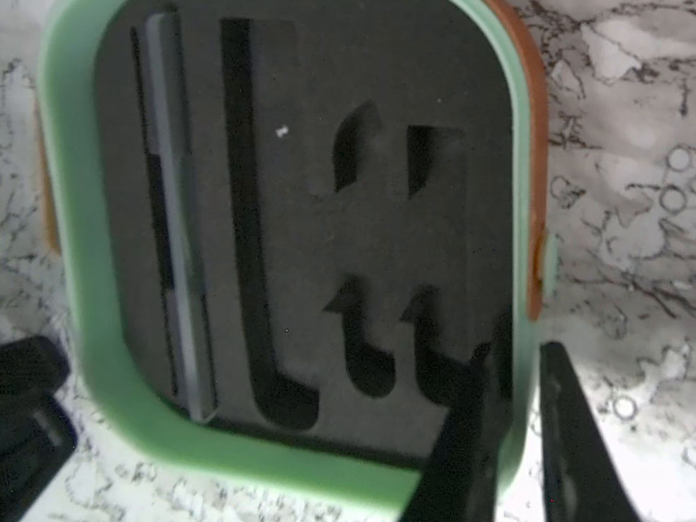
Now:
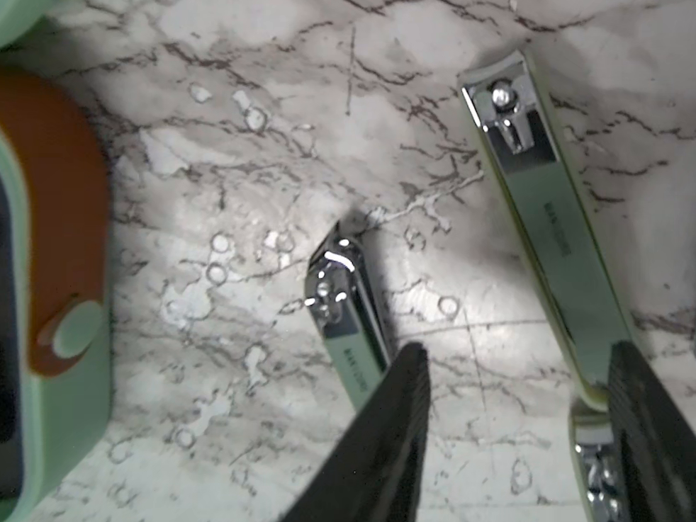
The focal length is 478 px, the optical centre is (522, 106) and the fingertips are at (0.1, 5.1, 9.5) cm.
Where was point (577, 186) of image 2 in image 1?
out of view
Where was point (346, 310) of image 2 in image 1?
out of view
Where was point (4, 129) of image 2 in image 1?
[506, 20]
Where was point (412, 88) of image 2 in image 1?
out of view
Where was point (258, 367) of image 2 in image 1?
out of view
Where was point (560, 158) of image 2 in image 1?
out of view
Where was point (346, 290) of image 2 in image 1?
out of view
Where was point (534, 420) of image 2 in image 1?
out of view
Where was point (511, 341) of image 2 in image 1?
out of view
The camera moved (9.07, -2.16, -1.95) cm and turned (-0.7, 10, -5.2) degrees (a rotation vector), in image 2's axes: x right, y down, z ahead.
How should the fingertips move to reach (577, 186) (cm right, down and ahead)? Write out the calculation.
Match in image 1: out of view, so can't triangulate
Estimated depth ≈ 10.5 cm
Right of the camera ≈ 1.2 cm
Down from the camera ≈ 1.6 cm
Offset = (right, down, depth) - fingertips = (1.2, 1.6, 10.5) - (0.1, 5.1, 9.5) = (1.1, -3.5, 1.0) cm
Between the fingers? no
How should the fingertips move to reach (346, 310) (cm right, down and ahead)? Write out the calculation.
Match in image 1: out of view, so can't triangulate
Estimated depth ≈ 11.1 cm
Right of the camera ≈ -4.1 cm
Down from the camera ≈ 4.4 cm
Offset = (right, down, depth) - fingertips = (-4.1, 4.4, 11.1) - (0.1, 5.1, 9.5) = (-4.2, -0.7, 1.6) cm
Between the fingers? no
